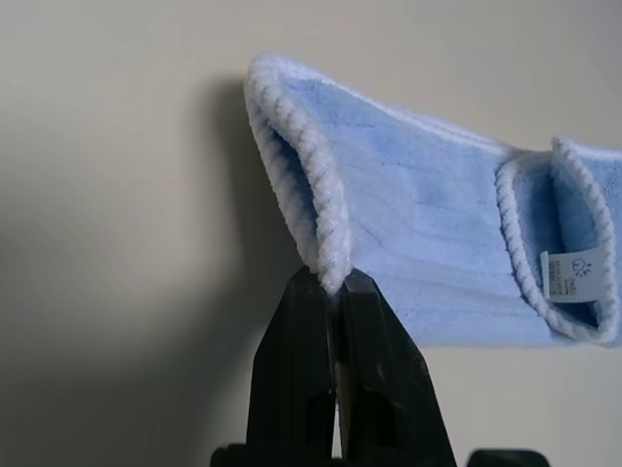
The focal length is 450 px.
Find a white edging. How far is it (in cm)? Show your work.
Location: (332, 227)
Opposite edges: (272, 184), (335, 160)
Apparent span = sqrt((335 - 272)**2 + (184 - 160)**2) = 67 px
Real span ~ 1.8 cm
Depth = focal length * real span / apparent span = 450 * 1.8 / 67 = 12.1 cm
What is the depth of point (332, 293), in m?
0.107
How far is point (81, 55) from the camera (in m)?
0.124
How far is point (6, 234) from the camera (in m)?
0.104
